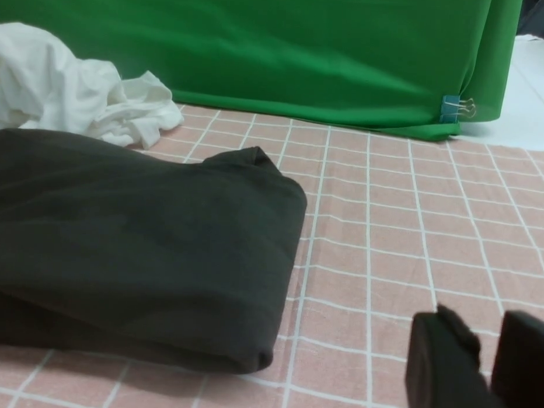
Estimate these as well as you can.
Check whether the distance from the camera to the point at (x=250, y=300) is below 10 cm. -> no
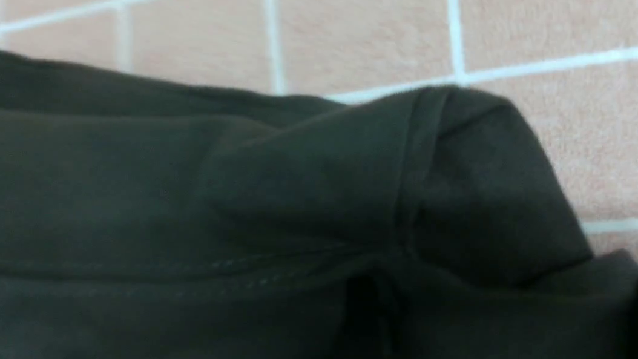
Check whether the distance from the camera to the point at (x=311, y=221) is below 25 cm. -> yes
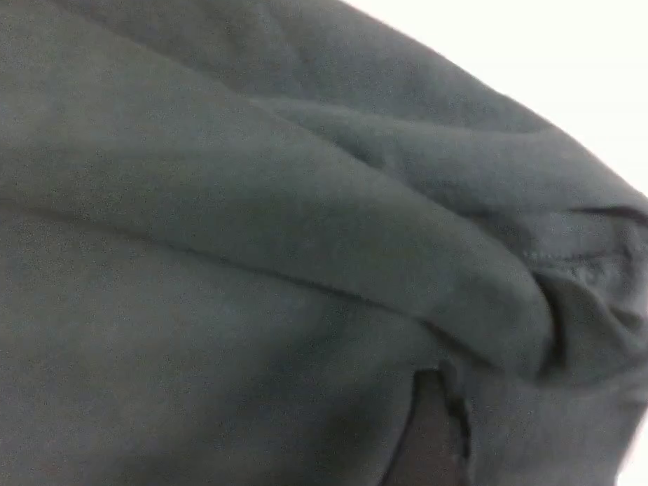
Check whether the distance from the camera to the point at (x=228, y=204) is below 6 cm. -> no
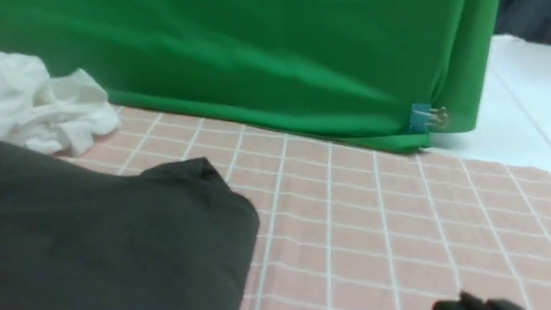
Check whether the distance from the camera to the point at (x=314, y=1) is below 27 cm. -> no
